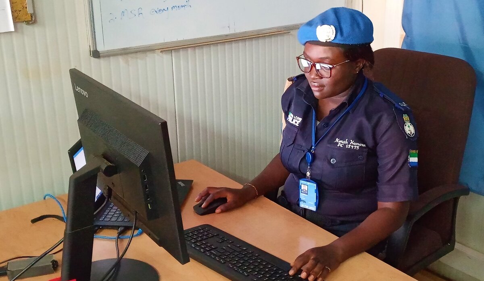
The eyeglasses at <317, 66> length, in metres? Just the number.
0.15
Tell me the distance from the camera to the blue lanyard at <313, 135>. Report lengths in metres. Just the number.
2.22
